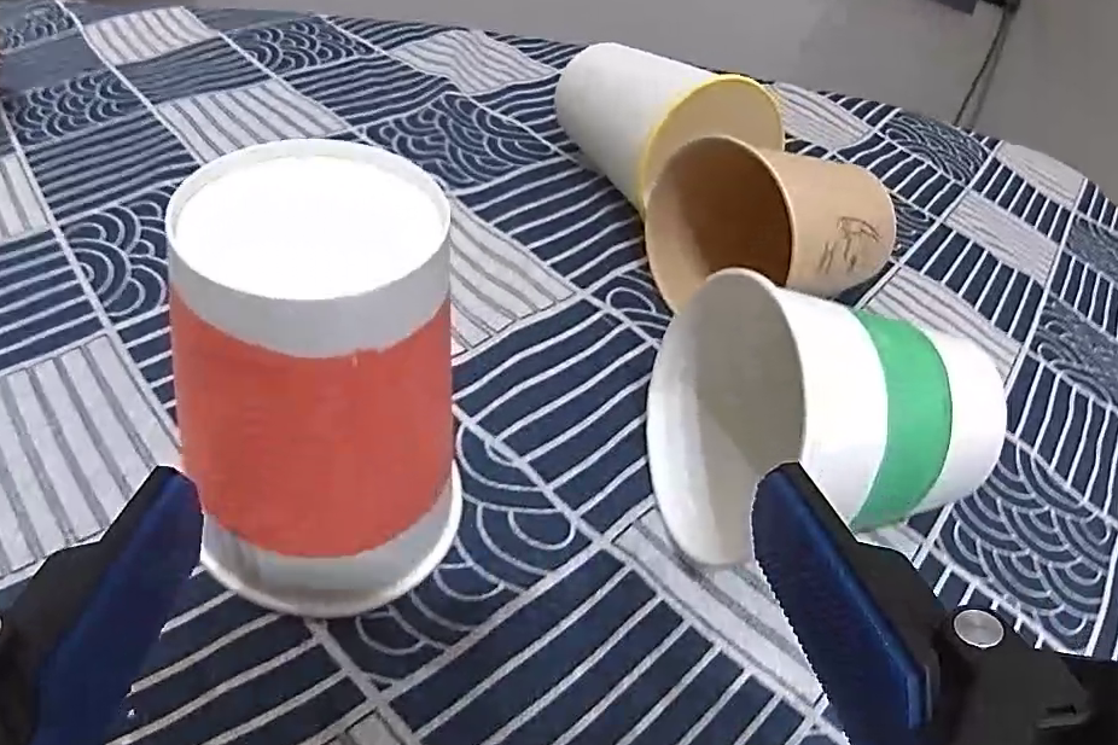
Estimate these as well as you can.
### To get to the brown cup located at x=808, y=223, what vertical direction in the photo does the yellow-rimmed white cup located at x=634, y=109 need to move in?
down

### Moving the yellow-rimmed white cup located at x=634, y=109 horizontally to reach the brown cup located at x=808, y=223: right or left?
right

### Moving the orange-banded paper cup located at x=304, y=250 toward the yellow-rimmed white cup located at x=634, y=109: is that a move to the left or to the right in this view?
right

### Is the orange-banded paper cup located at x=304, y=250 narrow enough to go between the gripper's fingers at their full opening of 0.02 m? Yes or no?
no

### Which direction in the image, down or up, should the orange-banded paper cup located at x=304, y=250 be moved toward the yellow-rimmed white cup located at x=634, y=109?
up

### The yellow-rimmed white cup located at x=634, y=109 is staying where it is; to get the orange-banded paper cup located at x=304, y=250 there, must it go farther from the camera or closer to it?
farther

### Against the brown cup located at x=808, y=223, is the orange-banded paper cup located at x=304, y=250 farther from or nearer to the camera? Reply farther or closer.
closer

